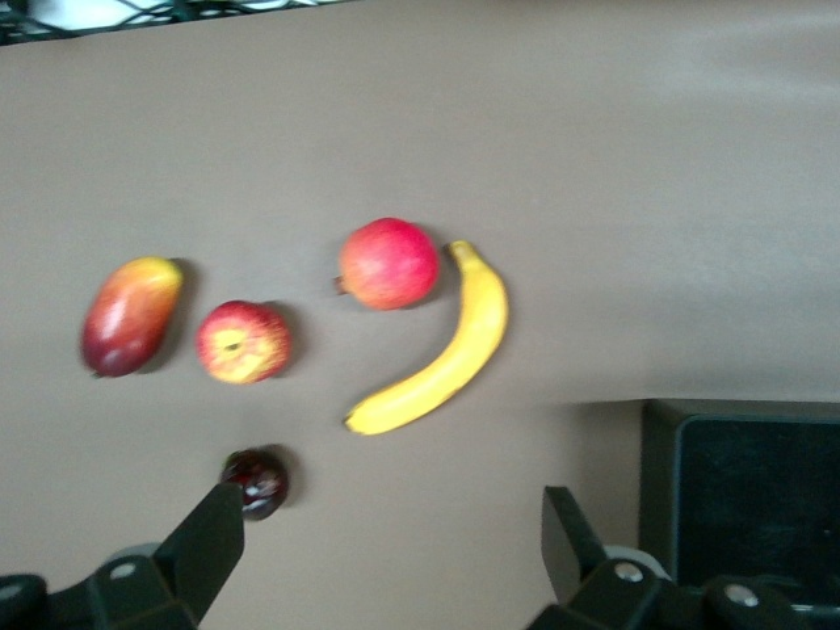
How far forward is the yellow banana at pixel (450,351), measured from the fingertips along where the gripper points?
a. 10.4 inches
b. 19.6 inches
c. 5.5 inches
Answer: a. 10.4 inches
From the wrist camera view, how far is the small dark red fruit at pixel (252,481) from the fingertips?
a. 12.2 inches
b. 7.4 inches
Answer: a. 12.2 inches
Is my end effector aligned on the yellow banana at pixel (450,351) inside 0.66 inches?
a. Yes
b. No
Answer: b. No
left or right of the jaws: the round red fruit at pixel (390,263)
a. left
b. right
Answer: a. left
What's the gripper-frame vertical offset between the gripper's line and the round red fruit at pixel (390,263)?
a. down 3.4 inches
b. up 3.4 inches
Answer: b. up 3.4 inches
From the fingertips, how far forward (along the gripper axis) is the round red fruit at pixel (390,263)?
a. 15.1 inches
b. 9.3 inches
Answer: b. 9.3 inches
